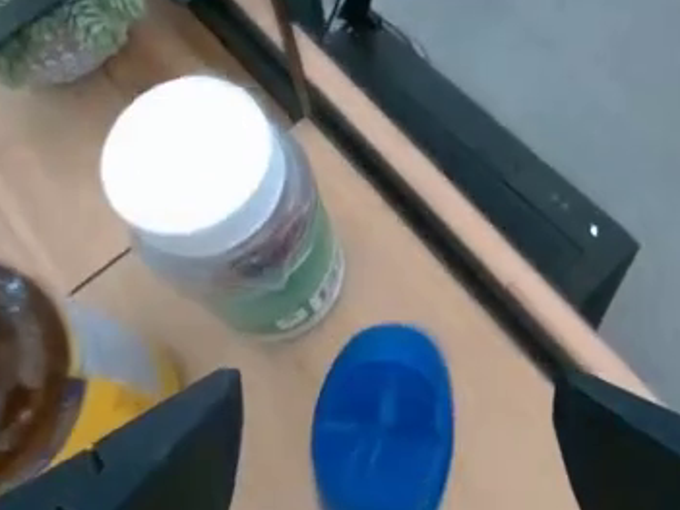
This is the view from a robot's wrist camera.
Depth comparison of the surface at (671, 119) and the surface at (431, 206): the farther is the surface at (671, 119).
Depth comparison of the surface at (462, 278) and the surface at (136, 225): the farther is the surface at (462, 278).
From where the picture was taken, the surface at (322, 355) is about 27.4 centimeters away.
